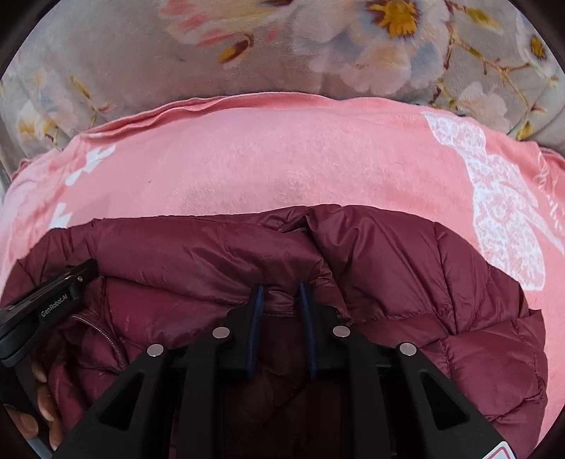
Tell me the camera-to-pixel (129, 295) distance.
119mm
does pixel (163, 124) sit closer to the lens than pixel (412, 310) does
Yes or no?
no
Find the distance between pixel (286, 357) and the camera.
93mm
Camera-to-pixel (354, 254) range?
108mm
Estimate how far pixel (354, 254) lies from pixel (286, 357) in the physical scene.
61mm
